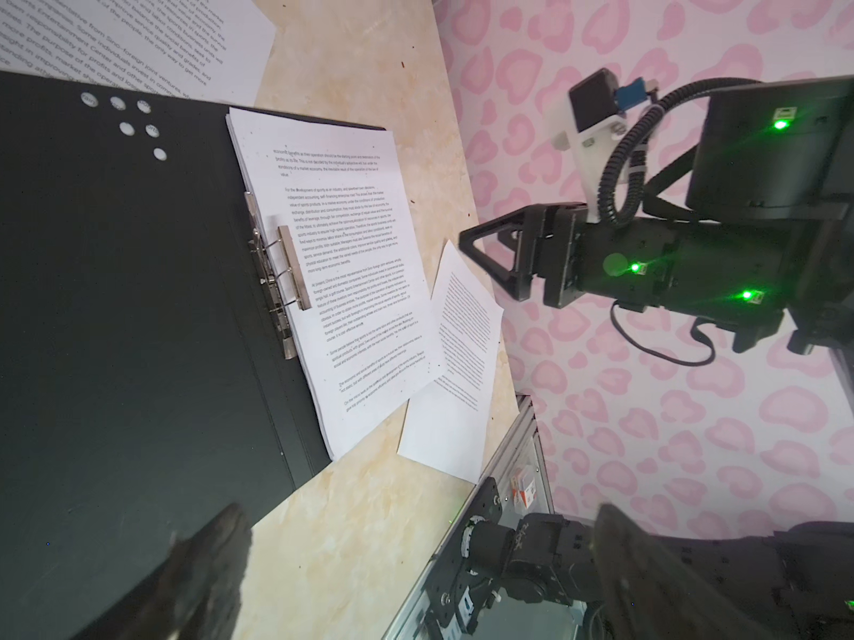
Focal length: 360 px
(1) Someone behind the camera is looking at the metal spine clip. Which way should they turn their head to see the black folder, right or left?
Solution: Left
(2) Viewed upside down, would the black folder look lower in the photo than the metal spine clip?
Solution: No
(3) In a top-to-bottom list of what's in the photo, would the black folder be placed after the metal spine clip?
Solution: Yes
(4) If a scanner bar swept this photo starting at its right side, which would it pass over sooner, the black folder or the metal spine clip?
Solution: The metal spine clip
